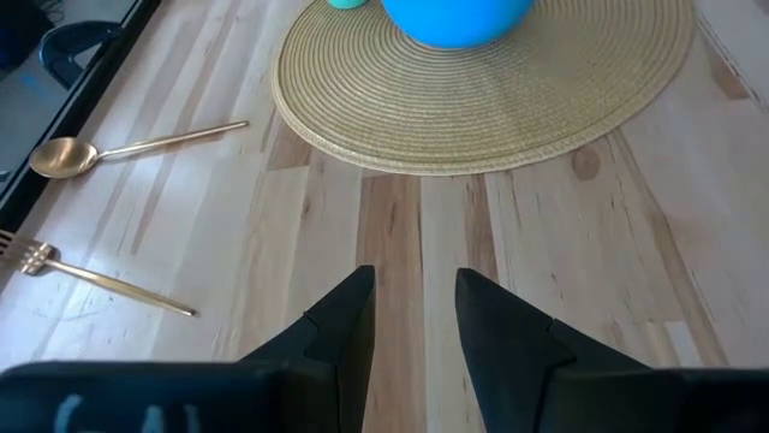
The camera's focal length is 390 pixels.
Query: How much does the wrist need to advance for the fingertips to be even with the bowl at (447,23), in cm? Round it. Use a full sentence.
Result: Moving straight along its axis, the tool tip reaches the level of the bowl at (447,23) after 24 cm.
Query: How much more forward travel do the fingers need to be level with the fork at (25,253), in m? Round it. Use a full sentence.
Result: Projected onto the approach axis, the distance from the fingertips to the fork at (25,253) comes to 0.20 m.
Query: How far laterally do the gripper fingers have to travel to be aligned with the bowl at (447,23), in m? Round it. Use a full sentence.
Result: The left-right offset of the bowl at (447,23) with respect to the end effector is 0.04 m to the right.
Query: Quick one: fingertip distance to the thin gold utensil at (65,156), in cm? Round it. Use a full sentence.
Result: The straight-line distance between the gripper tips and the thin gold utensil at (65,156) is 42 cm.
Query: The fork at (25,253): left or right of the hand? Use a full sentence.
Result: Relative to the gripper, the fork at (25,253) is on the left.
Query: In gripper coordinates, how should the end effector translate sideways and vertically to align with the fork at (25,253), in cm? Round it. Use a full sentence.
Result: In the end effector's frame, pointing the fingers straight at the fork at (25,253) calls for a shift of 32 cm to the left and 8 cm down.
